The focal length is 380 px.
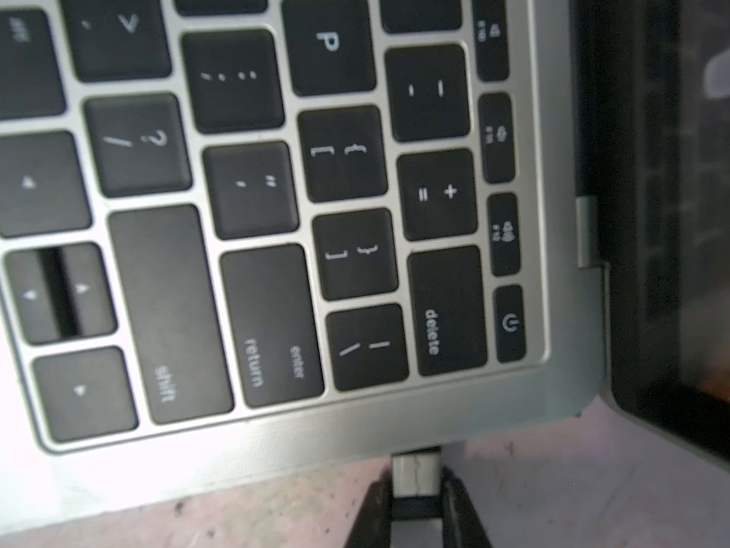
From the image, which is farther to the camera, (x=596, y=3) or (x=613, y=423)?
(x=613, y=423)

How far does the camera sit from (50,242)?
78 millimetres

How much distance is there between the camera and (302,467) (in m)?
0.089

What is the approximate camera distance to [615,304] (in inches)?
3.40

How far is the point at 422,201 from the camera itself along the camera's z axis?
0.267ft

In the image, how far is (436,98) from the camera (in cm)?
7.9

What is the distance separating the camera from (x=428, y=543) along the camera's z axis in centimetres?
10.0

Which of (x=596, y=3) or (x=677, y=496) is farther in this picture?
(x=677, y=496)

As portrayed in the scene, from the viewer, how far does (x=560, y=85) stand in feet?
0.261

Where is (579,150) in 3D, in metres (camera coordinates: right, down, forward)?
(0.049, -0.026, 0.082)

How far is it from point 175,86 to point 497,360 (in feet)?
0.283

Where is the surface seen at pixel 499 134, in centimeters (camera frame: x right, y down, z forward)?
(3.0, -2.9, 8.0)

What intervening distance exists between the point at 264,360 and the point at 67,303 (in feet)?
0.124

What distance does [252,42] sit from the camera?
75 millimetres

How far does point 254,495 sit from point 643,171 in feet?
0.377

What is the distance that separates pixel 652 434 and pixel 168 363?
129 mm

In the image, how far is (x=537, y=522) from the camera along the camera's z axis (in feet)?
0.334

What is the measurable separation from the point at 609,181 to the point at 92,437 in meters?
0.123

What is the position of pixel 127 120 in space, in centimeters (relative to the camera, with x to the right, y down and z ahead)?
(-4.4, -2.7, 7.6)

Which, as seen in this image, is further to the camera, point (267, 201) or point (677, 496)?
point (677, 496)

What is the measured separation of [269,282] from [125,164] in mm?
33
